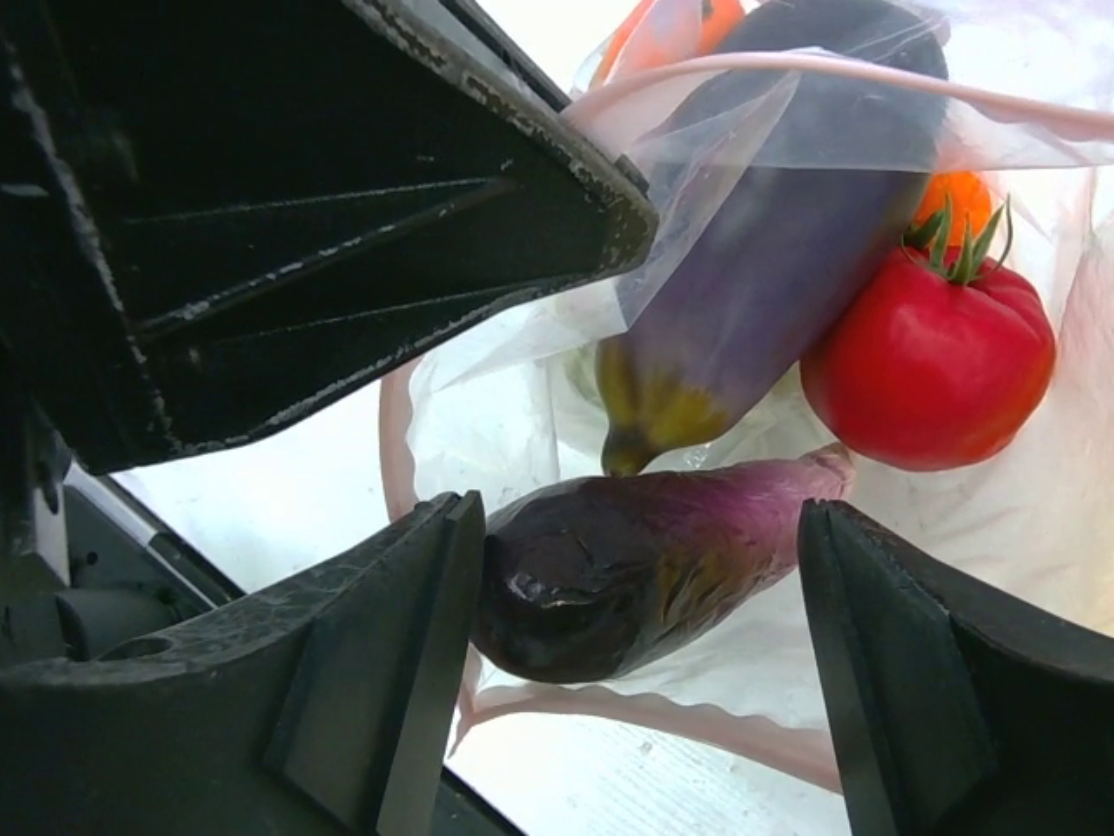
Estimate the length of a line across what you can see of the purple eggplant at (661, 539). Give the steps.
True span ≈ 3.9 cm
Edges: (653, 474), (676, 648)
Apparent span = sqrt((676 - 653)^2 + (648 - 474)^2) = 176 px
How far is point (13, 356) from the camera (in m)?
0.07
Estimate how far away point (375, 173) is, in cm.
8.9
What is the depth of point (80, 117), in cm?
6.6
